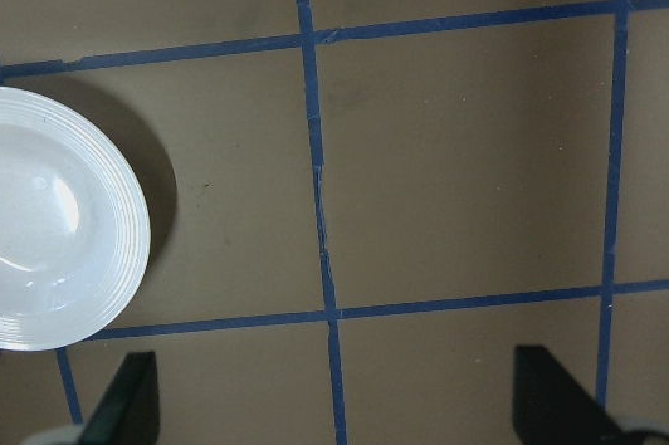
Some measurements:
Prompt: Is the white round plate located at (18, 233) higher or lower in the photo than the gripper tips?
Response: The white round plate located at (18, 233) is higher in the photo.

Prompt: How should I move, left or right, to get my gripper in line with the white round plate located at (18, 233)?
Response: Left, that's it.

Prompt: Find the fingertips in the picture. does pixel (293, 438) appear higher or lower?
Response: In the picture, pixel (293, 438) appears lower than the fingertips.

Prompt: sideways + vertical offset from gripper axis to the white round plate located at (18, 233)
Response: Go 9.4 inches left and 1.6 inches down.

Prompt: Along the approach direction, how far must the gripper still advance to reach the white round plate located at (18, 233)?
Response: Estimated 12.8 inches.

